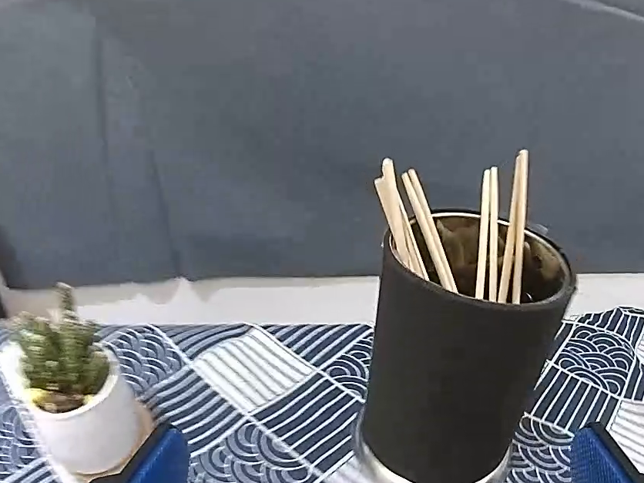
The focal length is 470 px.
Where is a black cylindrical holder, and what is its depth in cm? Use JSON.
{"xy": [457, 364], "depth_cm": 22.7}
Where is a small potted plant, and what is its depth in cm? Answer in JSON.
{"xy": [85, 413], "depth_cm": 23.6}
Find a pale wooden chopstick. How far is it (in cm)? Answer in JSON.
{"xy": [410, 176], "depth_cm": 26.7}
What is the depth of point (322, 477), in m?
0.301
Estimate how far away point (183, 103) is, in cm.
35.6
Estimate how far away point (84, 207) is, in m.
0.394
